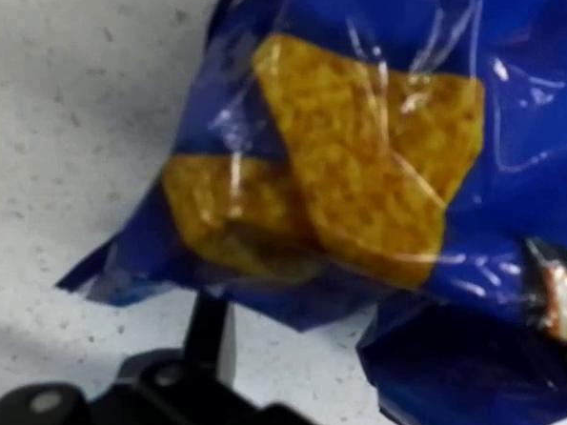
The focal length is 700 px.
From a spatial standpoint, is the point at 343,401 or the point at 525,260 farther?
the point at 343,401

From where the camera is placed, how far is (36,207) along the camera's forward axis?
181 millimetres

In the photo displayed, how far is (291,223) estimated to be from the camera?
0.107 meters

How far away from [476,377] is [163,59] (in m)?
0.099

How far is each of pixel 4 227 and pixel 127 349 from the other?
0.049 m

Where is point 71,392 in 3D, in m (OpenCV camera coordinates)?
(-0.033, 0.028, 0.107)

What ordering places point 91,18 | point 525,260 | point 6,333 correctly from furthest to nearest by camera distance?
point 6,333
point 91,18
point 525,260

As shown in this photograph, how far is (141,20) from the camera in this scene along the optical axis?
6.29 inches

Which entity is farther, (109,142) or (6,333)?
(6,333)

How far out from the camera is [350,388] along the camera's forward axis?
8.21 inches

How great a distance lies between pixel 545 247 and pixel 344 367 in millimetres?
102

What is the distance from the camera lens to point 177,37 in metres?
0.161

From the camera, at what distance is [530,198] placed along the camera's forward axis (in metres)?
0.114

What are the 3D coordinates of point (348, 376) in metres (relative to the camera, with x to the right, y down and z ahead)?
(0.019, 0.049, 0.207)

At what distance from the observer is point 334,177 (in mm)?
106

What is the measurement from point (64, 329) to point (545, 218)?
0.139 meters

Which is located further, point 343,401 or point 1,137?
point 343,401

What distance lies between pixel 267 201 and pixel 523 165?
0.043m

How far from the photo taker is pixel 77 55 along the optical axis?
0.163 metres

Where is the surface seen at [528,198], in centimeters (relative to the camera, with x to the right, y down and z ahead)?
(4.0, -0.2, 11.4)

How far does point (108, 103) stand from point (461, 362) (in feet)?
0.330

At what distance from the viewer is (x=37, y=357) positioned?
0.665ft

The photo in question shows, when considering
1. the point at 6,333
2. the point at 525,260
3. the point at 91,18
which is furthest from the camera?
the point at 6,333
